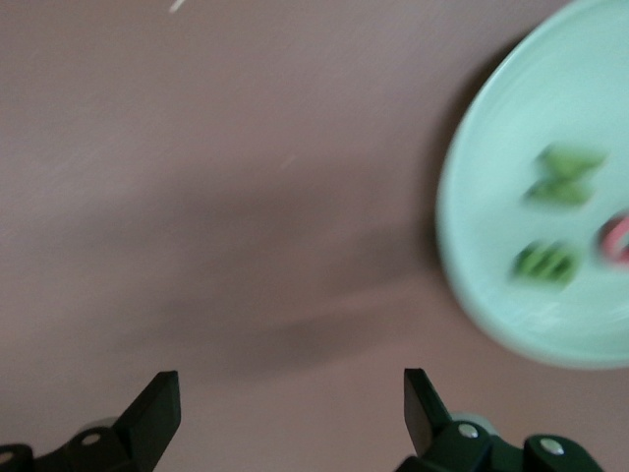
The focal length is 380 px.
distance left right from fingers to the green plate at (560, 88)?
Maybe 13.9 centimeters right.

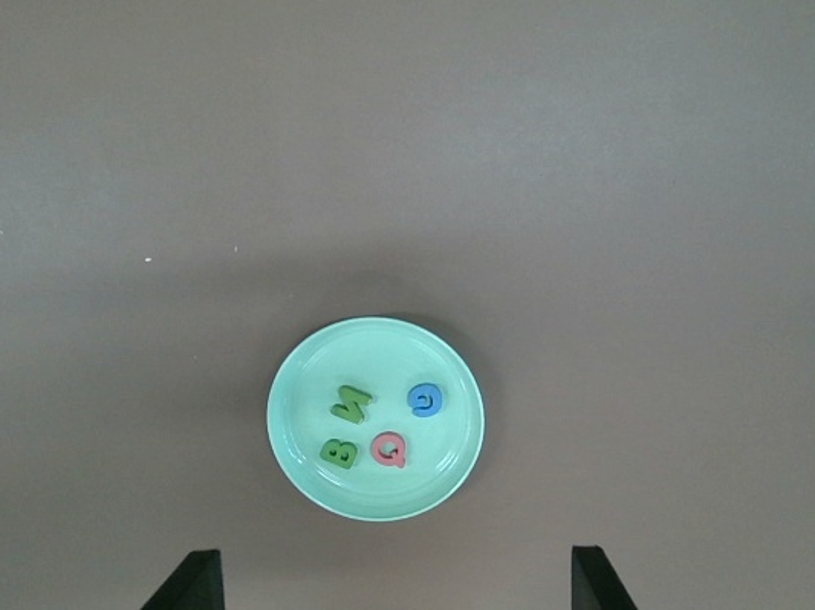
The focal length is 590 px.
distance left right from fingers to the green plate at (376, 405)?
Maybe 4.1 centimeters left.

